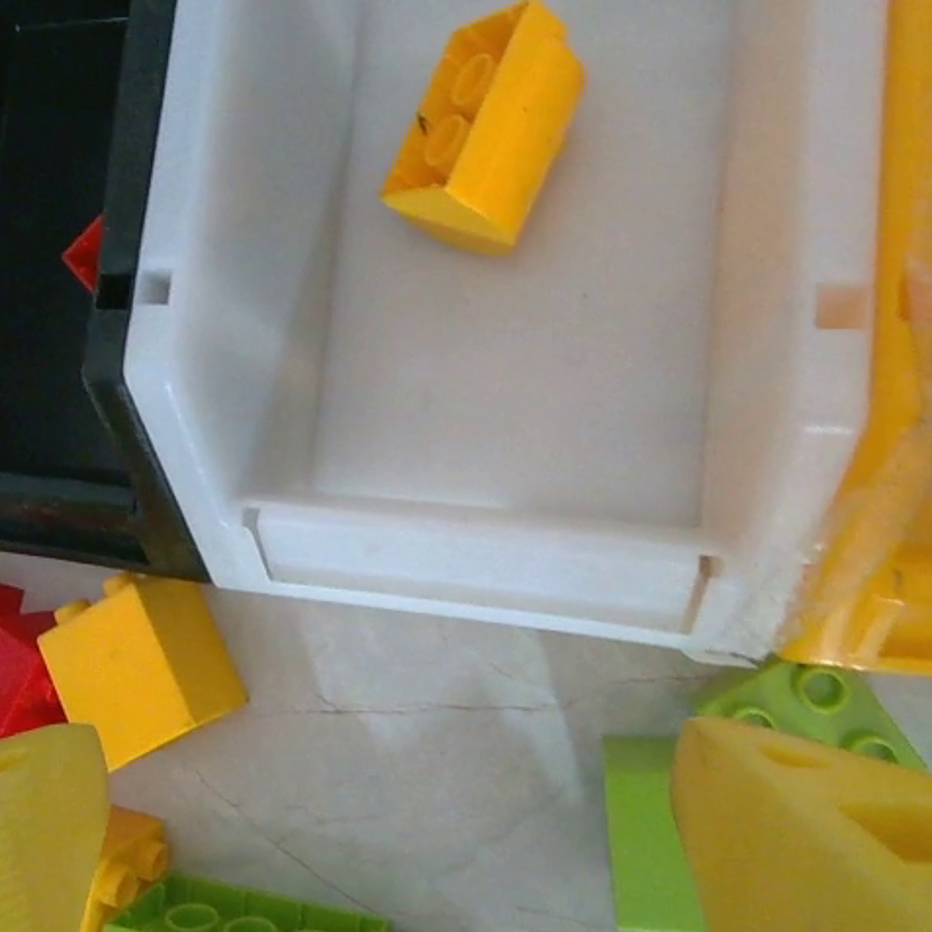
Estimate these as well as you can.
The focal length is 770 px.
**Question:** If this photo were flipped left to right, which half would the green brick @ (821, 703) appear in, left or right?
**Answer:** Left.

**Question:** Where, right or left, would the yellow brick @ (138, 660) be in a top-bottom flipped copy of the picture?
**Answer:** Left.

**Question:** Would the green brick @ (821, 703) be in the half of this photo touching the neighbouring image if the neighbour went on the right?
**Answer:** Yes.

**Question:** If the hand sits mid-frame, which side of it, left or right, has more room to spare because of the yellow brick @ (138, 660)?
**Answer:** Right.

